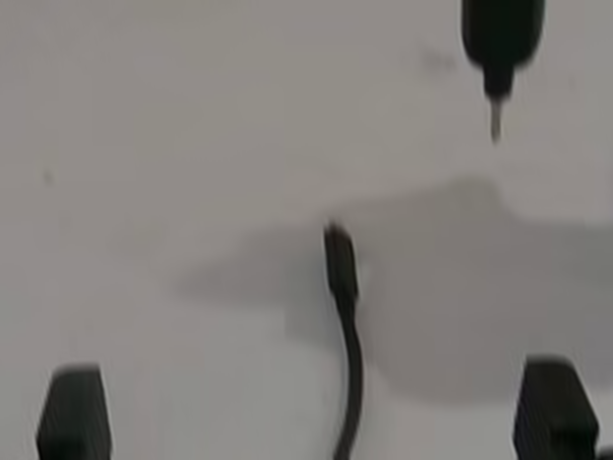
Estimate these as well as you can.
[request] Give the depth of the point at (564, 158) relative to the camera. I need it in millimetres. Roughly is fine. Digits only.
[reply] 379
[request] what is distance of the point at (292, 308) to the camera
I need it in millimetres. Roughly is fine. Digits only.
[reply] 342
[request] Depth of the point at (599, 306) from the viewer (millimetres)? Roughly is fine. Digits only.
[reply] 320
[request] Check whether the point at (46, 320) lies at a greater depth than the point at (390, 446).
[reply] Yes
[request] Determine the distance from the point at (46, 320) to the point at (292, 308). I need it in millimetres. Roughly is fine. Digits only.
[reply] 99
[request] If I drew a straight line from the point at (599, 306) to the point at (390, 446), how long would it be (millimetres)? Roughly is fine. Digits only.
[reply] 90
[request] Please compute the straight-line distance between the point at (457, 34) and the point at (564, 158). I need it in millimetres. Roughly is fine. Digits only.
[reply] 107
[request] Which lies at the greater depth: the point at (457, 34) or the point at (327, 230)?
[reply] point at (457, 34)
